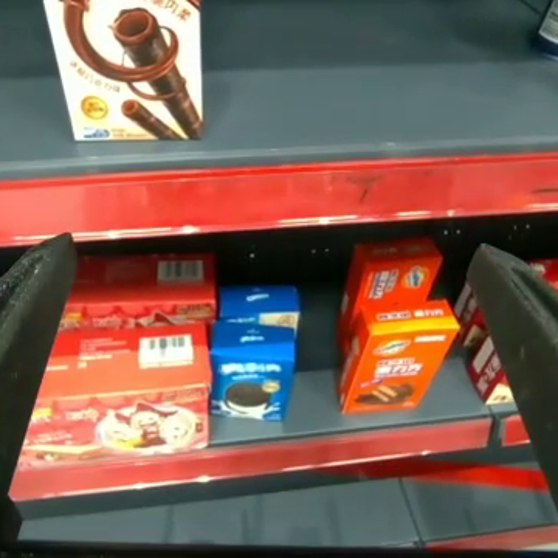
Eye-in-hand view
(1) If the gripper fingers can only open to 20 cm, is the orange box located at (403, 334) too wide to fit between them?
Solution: no
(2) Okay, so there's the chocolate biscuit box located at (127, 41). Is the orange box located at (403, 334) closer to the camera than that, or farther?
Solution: farther
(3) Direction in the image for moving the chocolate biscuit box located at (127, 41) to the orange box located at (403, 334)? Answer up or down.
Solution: down
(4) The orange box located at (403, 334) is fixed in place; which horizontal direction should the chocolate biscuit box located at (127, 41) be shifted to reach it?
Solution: right
